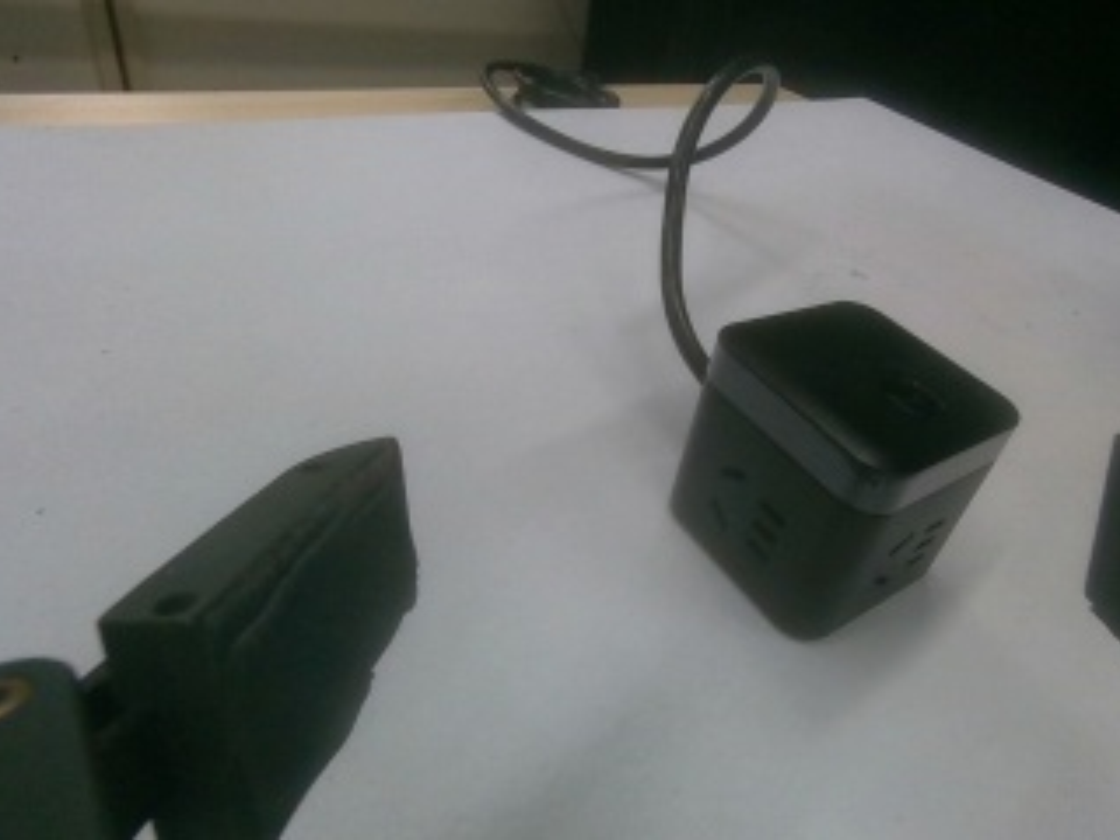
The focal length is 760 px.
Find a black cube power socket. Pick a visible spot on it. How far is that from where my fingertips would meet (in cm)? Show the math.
Where the fingertips would meet: pixel (740, 470), depth: about 11.4 cm
Black cube power socket: pixel (852, 428), depth: about 16.1 cm
Ahead = object depth - fingertip depth = 16.1 - 11.4 = 4.7 cm
Right of the fingertips: about 2.8 cm
Down from the fingertips: about -0.6 cm
Total distance = sqrt(ahead^2 + right^2 + down^2) = sqrt(4.7^2 + 2.8^2 + (-0.6)^2) = 5.5 cm
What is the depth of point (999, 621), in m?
0.21
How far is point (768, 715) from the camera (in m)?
0.17
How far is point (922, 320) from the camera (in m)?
0.35
